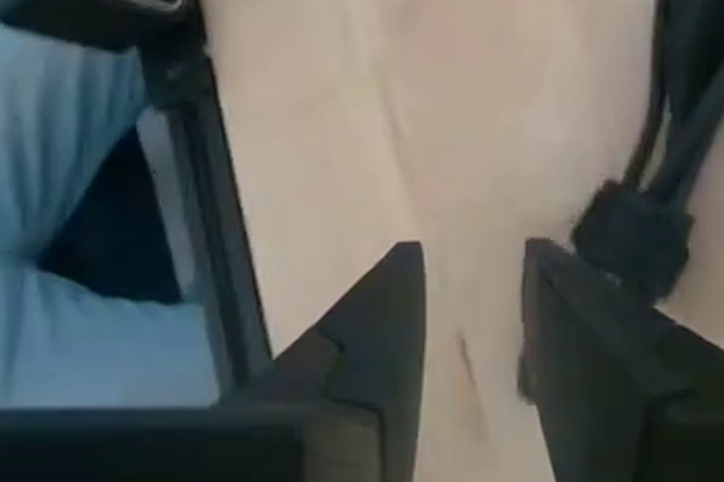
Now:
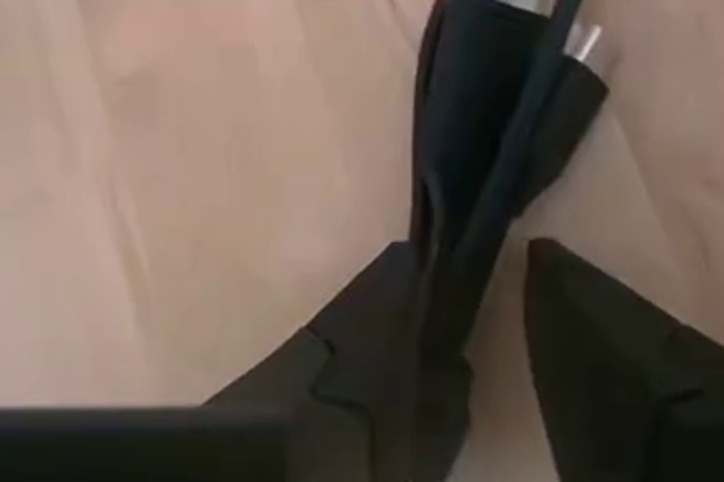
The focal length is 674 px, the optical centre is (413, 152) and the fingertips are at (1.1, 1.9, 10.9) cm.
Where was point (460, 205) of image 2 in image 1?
[696, 88]
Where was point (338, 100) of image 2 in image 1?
[579, 13]
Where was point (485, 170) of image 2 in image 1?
[716, 64]
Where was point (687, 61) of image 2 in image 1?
out of view
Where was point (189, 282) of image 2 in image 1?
[448, 155]
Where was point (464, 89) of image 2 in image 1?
[708, 0]
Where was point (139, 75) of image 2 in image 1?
out of view
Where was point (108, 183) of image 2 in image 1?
[381, 79]
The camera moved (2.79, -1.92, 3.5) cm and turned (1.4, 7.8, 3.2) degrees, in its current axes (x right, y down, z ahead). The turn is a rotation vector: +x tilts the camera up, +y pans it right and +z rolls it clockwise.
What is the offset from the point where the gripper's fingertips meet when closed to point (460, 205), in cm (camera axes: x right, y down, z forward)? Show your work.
In image 1: (696, 88)
Lens distortion: small
Corrected for the turn = (696, 88) rotated by (-1.4, -7.8, -3.2) degrees = (590, 95)
Disparity in x = 590 - 460 = 130 px
Pixels from centre = 590 - 413 = 177 px
Depth = (focal length × move right - pixels from centre × move ahead) / disparity = (674 × 2.79 - 177 × 3.5) / 130 = (1880.46 - 619.5) / 130 = 1260.96 / 130 = 9.7 cm
Right of the camera = (x - centre x) × depth / focal length = (460 - 413) × 9.7 / 674 = 0.7 cm
Down from the camera = (y - centre y) × depth / focal length = (205 - 152) × 9.7 / 674 = 0.8 cm
From the fingertips = (right, down, depth) - fingertips = (0.7, 0.8, 9.7) - (1.1, 1.9, 10.9) = (-0.4, -1.1, -1.2) cm
Between the fingers? maybe
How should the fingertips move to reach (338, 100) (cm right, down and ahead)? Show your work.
In image 1: (579, 13)
Lens distortion: small
Corrected for the turn = (579, 13) rotated by (-1.4, -7.8, -3.2) degrees = (476, 27)
Disparity in x = 476 - 338 = 138 px
Pixels from centre = 476 - 413 = 63 px
Depth = (focal length × move right - pixels from centre × move ahead) / disparity = (674 × 2.79 - 63 × 3.5) / 138 = (1880.46 - 220.5) / 138 = 1659.96 / 138 = 12.0 cm
Right of the camera = (x - centre x) × depth / focal length = (338 - 413) × 12.0 / 674 = -1.3 cm
Down from the camera = (y - centre y) × depth / focal length = (100 - 152) × 12.0 / 674 = -0.9 cm
From the fingertips = (right, down, depth) - fingertips = (-1.3, -0.9, 12.0) - (1.1, 1.9, 10.9) = (-2.4, -2.8, 1.1) cm
Between the fingers? no
